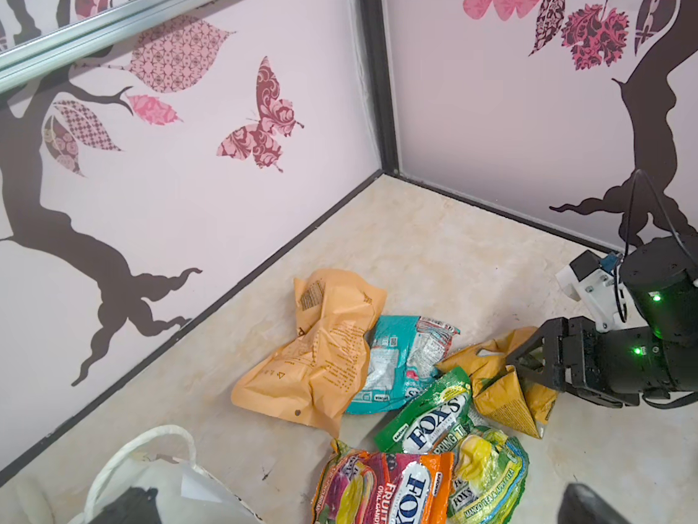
(1) In this view, is the green packet at column 433, row 423 located to the left of the fingertips? Format: JSON
Solution: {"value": false}
(2) For the green packet at column 433, row 423, the stationary target, which direction must the paper bag at column 301, row 387 be moved horizontally in the image? Format: JSON
Solution: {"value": "right"}
(3) Is the yellow-orange packet at column 379, row 508 down or up from the paper bag at column 301, row 387 as it appears in the image? Format: JSON
Solution: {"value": "down"}
(4) Measured from the camera's view, what's the offset of the green packet at column 433, row 423 from the yellow-orange packet at column 379, row 508 in left/right, up/down and forward/back? In cm, please. Use signs: + is right and down and forward. Format: JSON
Solution: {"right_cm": 6.5, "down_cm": -6.6, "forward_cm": 4.8}
